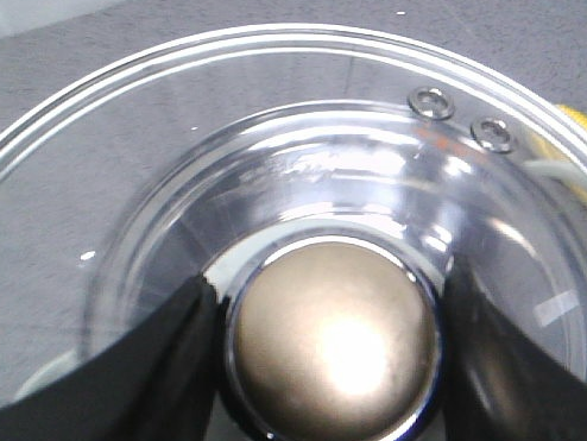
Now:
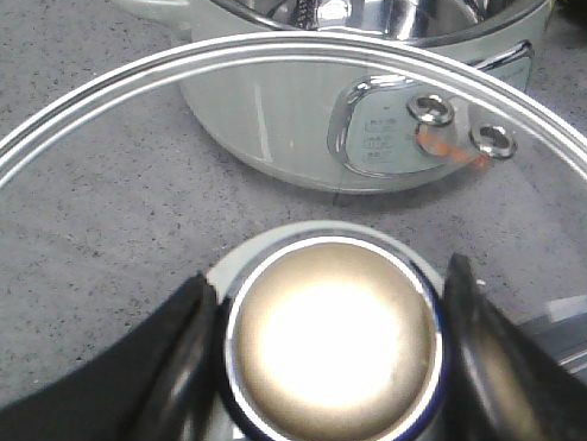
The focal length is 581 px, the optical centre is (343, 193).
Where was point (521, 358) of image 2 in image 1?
on the gripper
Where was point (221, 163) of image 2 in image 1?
out of view
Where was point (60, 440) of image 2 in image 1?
on the gripper
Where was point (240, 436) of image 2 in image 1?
moved
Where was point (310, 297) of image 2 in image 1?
moved
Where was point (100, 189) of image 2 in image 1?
out of view
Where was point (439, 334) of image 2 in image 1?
moved
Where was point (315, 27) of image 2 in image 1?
hidden
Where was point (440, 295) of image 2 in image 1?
on the gripper
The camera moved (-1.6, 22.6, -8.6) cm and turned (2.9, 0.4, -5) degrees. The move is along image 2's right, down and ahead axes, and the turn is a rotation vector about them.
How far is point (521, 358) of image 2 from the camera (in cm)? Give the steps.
In image 1: it moves with the camera, so can't triangulate
Depth ~ 8.9 cm
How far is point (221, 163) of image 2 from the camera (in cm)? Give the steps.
In image 1: out of view, so can't triangulate
Depth ~ 39.8 cm
